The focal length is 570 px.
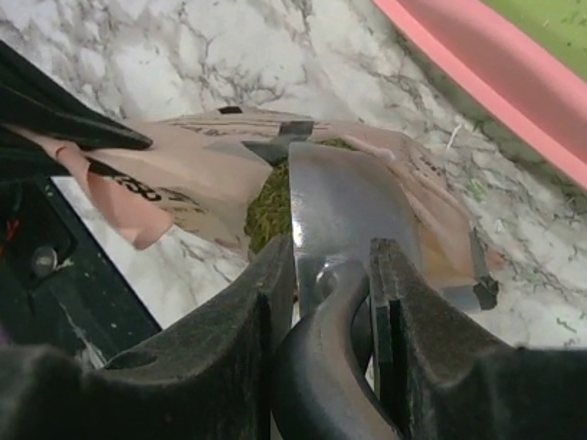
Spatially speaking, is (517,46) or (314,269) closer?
(314,269)

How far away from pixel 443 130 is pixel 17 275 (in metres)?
0.440

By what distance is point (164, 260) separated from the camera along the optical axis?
538 mm

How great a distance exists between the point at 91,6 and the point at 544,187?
481mm

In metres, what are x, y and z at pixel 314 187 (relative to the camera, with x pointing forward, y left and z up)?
(0.173, -0.007, 0.010)

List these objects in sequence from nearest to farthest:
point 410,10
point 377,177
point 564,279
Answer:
point 377,177 < point 410,10 < point 564,279

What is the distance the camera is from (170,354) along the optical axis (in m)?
0.080

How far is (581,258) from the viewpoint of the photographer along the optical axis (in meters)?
0.400

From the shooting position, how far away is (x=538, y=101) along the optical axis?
1.020ft

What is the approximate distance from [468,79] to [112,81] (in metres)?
0.368

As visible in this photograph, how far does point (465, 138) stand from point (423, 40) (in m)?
0.100

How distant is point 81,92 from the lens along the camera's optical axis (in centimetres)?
59.0

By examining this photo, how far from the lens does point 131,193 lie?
0.814 feet

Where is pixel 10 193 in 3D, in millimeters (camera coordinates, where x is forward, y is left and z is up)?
(589, 277, 28)

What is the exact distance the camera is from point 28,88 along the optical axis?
0.240 meters

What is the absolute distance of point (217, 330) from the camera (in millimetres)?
90

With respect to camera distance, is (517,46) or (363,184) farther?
(517,46)

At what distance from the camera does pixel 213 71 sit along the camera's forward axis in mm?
533

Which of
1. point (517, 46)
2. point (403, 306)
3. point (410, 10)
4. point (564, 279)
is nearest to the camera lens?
point (403, 306)

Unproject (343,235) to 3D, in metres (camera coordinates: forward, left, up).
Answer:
(0.166, -0.015, -0.004)

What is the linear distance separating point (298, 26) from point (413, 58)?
0.368 ft

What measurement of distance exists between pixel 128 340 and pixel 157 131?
13.39 inches

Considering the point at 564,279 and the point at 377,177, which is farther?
the point at 564,279
